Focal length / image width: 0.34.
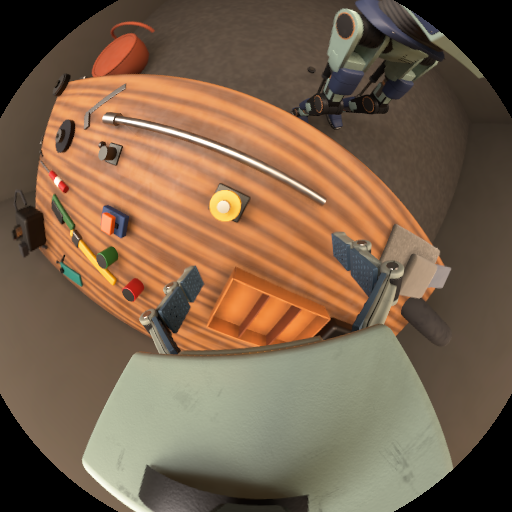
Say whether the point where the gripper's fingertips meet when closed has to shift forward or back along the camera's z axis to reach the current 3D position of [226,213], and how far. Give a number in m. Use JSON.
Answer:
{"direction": "forward", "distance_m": 0.130}

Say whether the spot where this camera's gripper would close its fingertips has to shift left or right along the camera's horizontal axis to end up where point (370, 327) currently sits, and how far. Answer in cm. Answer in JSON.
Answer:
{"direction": "right", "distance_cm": 2.5}

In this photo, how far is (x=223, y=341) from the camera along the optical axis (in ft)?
1.74

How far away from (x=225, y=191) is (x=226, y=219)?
0.05 meters

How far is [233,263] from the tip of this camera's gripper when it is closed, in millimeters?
248

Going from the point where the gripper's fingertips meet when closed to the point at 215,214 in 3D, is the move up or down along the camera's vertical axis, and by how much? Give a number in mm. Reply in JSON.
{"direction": "up", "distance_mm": 79}

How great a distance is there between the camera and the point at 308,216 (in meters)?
0.36

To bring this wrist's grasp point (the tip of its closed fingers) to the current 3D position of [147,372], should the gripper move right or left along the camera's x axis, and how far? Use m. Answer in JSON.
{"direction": "left", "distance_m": 0.044}

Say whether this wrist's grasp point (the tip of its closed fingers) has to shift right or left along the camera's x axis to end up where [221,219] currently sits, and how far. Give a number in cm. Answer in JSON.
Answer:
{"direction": "left", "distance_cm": 6.9}

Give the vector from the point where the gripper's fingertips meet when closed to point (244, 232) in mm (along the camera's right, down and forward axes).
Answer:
(-33, -56, 209)

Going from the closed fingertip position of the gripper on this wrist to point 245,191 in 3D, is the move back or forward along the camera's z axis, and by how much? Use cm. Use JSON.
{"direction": "forward", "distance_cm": 17.3}

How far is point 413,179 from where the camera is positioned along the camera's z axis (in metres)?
0.95

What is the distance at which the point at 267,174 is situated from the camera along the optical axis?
312 millimetres

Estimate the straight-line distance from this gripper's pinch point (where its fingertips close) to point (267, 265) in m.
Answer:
0.24

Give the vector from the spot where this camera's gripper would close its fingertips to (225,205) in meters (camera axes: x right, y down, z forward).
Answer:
(-0.058, -0.089, 0.111)

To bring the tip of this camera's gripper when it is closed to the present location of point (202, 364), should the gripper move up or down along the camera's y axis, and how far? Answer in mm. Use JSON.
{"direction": "down", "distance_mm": 28}

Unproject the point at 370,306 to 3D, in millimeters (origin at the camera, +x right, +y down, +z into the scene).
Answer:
(52, 23, 65)

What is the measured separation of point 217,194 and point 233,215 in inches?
1.85

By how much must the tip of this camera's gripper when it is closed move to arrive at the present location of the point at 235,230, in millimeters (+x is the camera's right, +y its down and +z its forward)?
(-52, -60, 208)

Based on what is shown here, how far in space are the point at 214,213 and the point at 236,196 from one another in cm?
5.0
